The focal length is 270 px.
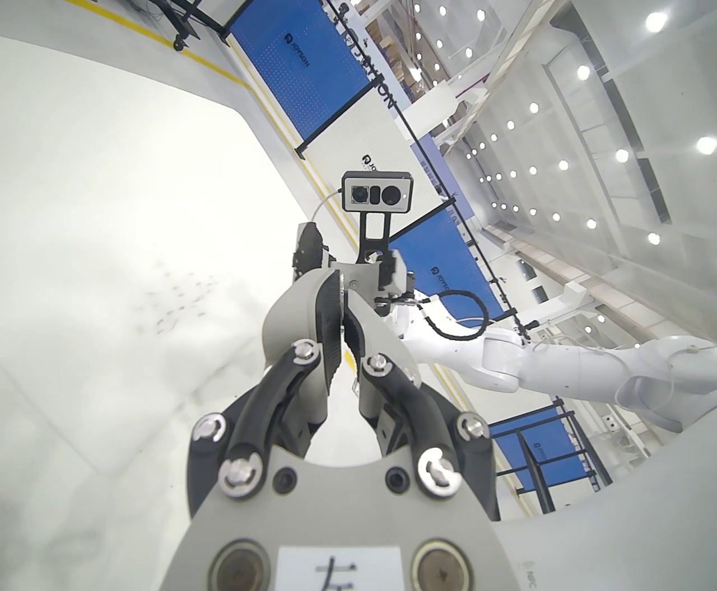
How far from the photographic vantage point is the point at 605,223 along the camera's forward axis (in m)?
6.261

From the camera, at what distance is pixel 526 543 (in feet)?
0.970

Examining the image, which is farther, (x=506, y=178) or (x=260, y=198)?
(x=506, y=178)

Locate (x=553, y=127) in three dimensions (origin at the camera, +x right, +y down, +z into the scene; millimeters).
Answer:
(4930, -4063, 6069)

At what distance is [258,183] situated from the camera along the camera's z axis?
1.871ft

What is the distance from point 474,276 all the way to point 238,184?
10.216 feet

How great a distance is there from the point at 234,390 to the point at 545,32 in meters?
9.111

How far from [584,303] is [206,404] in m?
8.240

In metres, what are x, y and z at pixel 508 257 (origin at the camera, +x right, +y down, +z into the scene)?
(4.331, -1.047, 7.153)

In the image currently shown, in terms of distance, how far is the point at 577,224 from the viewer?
6.679m

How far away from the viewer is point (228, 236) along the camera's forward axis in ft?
1.359

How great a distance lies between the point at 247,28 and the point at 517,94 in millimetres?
6695

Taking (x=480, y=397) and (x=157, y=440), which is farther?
(x=480, y=397)

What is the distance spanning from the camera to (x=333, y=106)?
2.880 m

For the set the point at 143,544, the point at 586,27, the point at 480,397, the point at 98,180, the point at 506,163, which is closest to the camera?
the point at 143,544

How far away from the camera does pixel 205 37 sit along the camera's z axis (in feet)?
7.876

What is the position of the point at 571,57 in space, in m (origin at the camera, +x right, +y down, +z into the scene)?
(4.968, -5.325, 5.318)

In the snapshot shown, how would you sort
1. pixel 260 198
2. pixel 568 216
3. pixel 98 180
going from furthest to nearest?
1. pixel 568 216
2. pixel 260 198
3. pixel 98 180

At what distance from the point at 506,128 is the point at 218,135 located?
8912mm

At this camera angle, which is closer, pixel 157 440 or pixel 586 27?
pixel 157 440

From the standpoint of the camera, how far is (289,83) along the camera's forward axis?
2871mm

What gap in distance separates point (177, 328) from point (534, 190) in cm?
920.8

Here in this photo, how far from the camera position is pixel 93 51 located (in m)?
1.212
